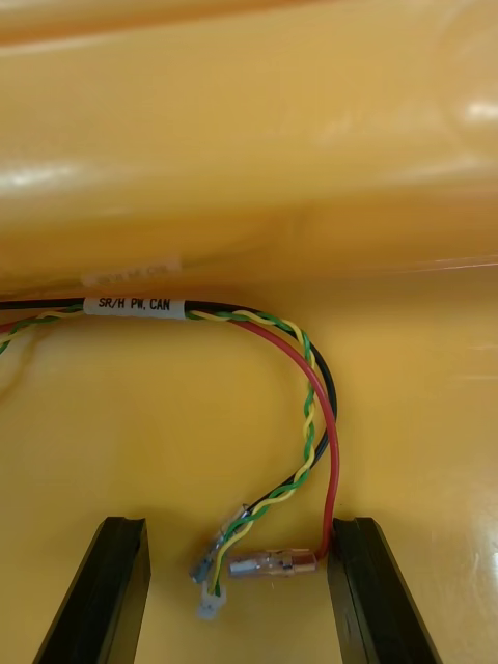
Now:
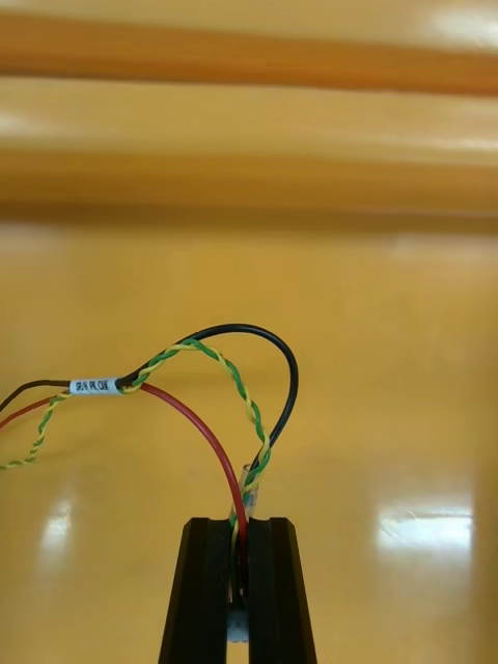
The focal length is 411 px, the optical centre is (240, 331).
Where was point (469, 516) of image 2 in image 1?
out of view
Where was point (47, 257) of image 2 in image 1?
[24, 434]
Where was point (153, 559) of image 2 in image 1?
out of view
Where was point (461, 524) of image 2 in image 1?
out of view
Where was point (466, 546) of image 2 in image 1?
out of view
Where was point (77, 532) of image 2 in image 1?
out of view
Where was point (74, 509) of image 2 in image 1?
out of view
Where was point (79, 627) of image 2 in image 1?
out of view
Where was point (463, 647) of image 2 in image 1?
out of view
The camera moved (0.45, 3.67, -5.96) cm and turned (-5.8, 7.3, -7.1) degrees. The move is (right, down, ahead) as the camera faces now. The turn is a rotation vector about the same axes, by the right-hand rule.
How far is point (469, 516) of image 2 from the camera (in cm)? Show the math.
In image 1: out of view, so can't triangulate
Depth by eye ≈ 18.9 cm
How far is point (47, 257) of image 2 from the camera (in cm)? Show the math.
In image 1: (24, 434)
Lens distortion: small
With the camera's turn undone = (24, 434) rotated by (5.8, -7.3, 7.1) degrees = (-53, 365)
Parallax in y = 365 - 257 = 108 px
Pixels from centre = 365 - 331 = 34 px
Depth = (focal length * move down - pixels from centre * move ahead) / parallax = (411 * 3.67 - 34 * (-5.96)) / 108 = (1508.37 - (-202.64)) / 108 = 1711.01 / 108 = 15.8 cm
